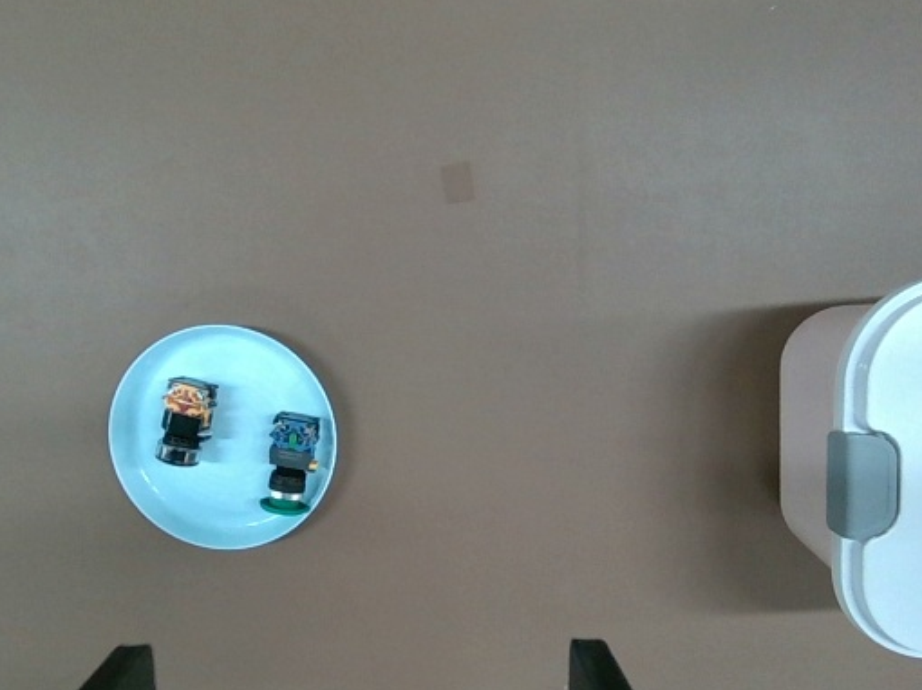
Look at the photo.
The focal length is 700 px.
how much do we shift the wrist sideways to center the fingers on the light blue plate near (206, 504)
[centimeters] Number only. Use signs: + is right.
-15.9
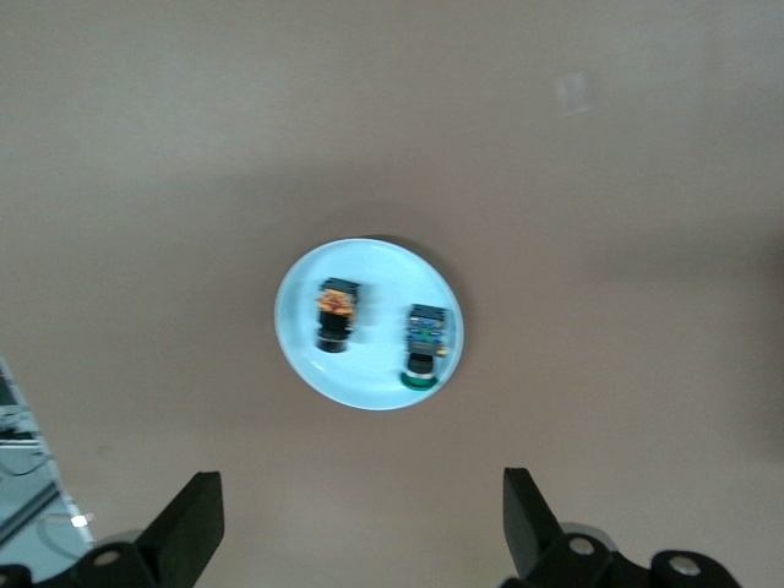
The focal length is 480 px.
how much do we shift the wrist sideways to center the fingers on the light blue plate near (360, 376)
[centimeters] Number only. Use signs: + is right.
-2.7
